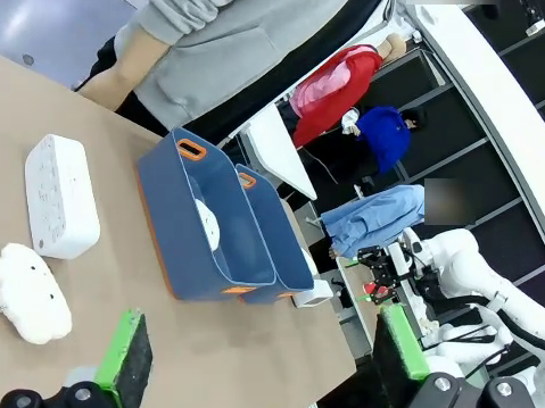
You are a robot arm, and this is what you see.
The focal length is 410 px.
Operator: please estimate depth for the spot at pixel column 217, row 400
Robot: about 55.6 centimeters
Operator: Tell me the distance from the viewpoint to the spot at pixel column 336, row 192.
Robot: about 348.9 centimeters
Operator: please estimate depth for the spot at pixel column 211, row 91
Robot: about 76.9 centimeters
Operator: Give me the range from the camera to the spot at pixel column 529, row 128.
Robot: about 383.1 centimeters
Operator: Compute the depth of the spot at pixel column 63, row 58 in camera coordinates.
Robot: about 200.3 centimeters
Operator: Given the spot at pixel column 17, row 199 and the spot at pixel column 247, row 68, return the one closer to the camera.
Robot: the spot at pixel column 17, row 199
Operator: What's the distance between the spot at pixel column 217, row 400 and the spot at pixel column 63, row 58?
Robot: about 212.0 centimeters
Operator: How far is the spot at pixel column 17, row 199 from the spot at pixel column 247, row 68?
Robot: about 48.4 centimeters
